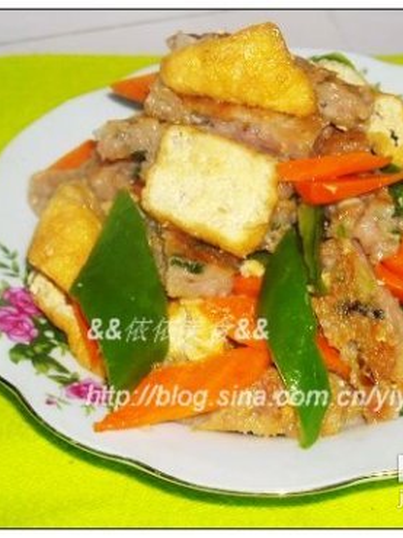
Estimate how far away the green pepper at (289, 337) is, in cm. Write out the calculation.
Opposite edges: (277, 245), (315, 442)
Actual span ≈ 6.3 cm
Span in pixels = √((315 − 277)² + (442 − 245)²) = 201 px
Focal length ≈ 1570 px
Depth = focal length × actual span / span in pixels = 1570 × 6.3 / 201 = 49.2 cm
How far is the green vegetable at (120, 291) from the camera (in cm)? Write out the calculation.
Opposite edges: (116, 195), (162, 361)
Actual span ≈ 5.6 cm
Span in pixels = √((162 − 116)² + (361 − 195)²) = 172 px
Depth = focal length × actual span / span in pixels = 1570 × 5.6 / 172 = 51.1 cm
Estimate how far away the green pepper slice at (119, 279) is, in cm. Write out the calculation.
Opposite edges: (115, 197), (161, 361)
Actual span ≈ 5.5 cm
Span in pixels = √((161 − 115)² + (361 − 197)²) = 170 px
Depth = focal length × actual span / span in pixels = 1570 × 5.5 / 170 = 50.8 cm
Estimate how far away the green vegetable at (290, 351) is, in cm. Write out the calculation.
Opposite edges: (276, 249), (314, 443)
Actual span ≈ 6.3 cm
Span in pixels = √((314 − 276)² + (443 − 249)²) = 198 px
Depth = focal length × actual span / span in pixels = 1570 × 6.3 / 198 = 50.0 cm
